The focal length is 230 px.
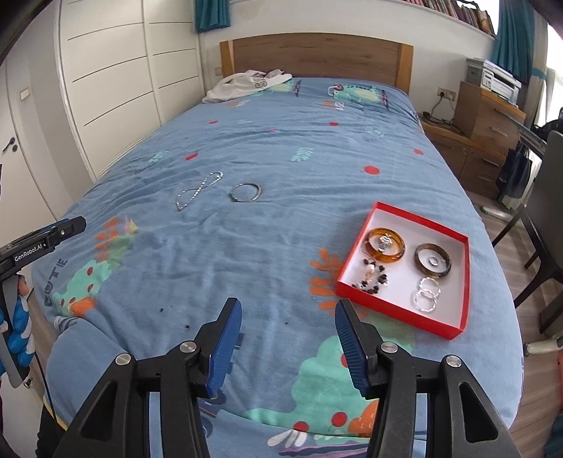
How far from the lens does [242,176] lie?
55.7 cm

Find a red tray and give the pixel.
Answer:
(361, 288)

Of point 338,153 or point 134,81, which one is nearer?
point 338,153

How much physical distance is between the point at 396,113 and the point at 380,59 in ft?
2.148

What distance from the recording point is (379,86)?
47.53 inches

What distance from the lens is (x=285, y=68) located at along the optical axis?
4.984 feet

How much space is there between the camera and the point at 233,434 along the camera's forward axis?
0.627 feet

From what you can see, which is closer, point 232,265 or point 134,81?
point 232,265

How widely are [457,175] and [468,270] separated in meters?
1.577

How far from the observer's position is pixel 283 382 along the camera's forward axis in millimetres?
237

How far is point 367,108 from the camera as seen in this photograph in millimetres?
1095

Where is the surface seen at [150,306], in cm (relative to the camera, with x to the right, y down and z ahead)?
(-22.0, 12.6, 31.9)

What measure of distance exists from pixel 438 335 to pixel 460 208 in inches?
14.86

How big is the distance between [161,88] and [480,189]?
2.636 metres

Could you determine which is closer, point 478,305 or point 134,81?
point 478,305

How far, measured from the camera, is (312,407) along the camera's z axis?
0.694 ft

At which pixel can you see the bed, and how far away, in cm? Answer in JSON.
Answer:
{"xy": [283, 148], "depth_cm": 67.2}

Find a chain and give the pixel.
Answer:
(193, 193)

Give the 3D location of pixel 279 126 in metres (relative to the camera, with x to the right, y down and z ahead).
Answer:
(-0.010, -0.398, 0.826)

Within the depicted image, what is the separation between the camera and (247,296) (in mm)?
325
